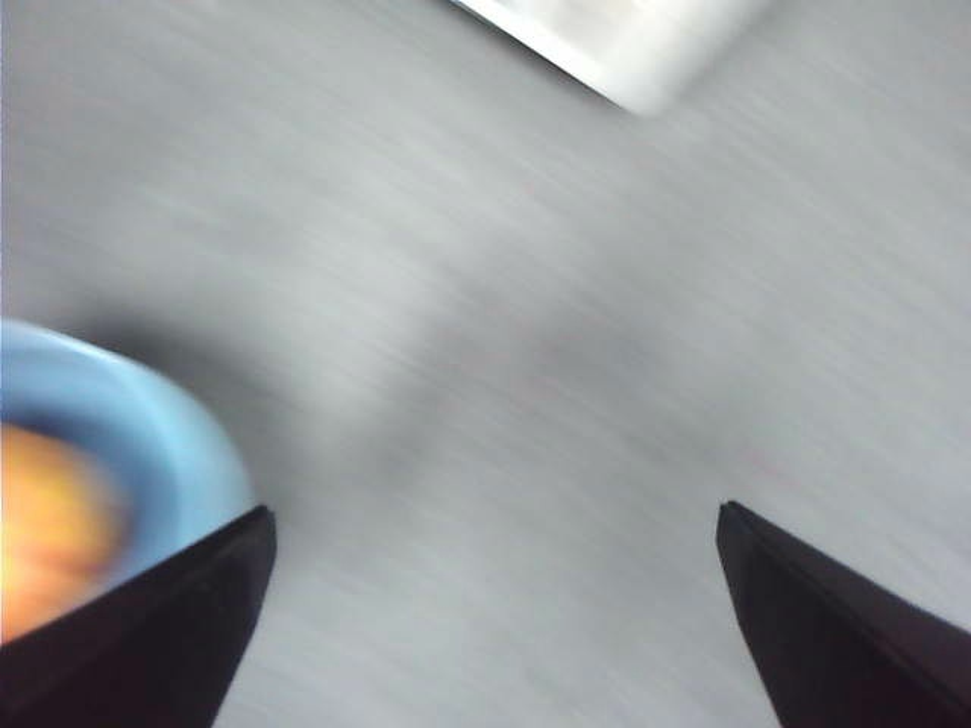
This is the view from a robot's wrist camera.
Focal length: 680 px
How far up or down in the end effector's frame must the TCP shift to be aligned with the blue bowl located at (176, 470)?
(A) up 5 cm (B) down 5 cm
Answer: (B)
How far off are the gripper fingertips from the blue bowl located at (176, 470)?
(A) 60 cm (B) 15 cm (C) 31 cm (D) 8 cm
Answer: (B)
